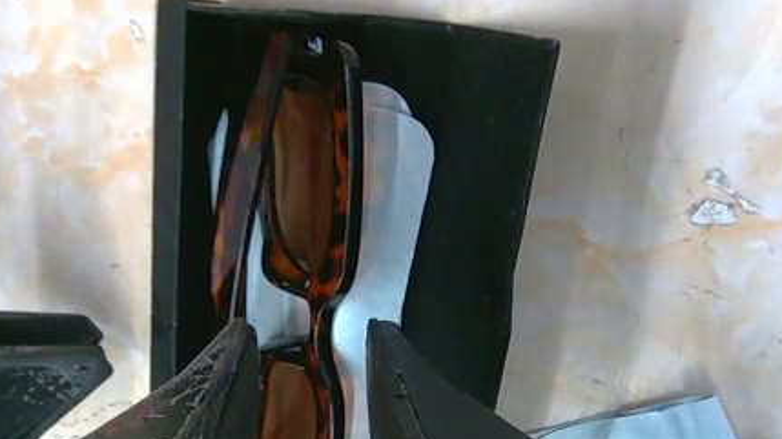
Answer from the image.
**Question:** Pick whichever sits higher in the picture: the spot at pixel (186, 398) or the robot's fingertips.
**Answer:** The robot's fingertips

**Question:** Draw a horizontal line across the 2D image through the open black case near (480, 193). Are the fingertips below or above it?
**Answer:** Below

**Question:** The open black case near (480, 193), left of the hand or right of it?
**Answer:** Right

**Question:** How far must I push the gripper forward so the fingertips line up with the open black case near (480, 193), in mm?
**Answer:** 34 mm

